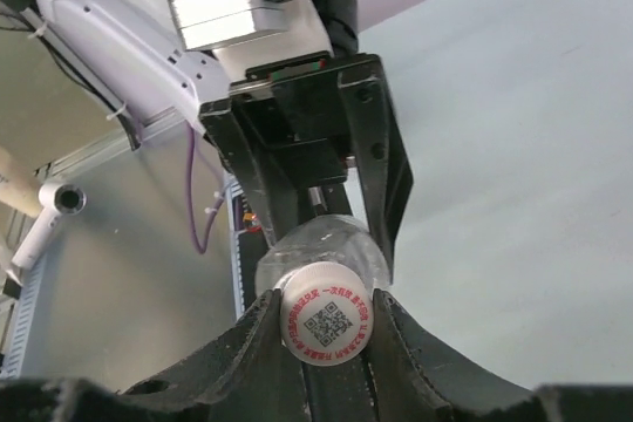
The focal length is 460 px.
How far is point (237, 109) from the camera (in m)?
0.252
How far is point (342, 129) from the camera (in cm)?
26.8
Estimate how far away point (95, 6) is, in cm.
43.9
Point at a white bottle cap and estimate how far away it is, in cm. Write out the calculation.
Pixel: (325, 311)
Opposite edges: (321, 262), (331, 364)
Apparent span = sqrt((331 - 321)^2 + (364 - 262)^2) = 102 px
True span: about 3.1 cm
Depth = focal length * true span / apparent span = 460 * 3.1 / 102 = 14.0 cm
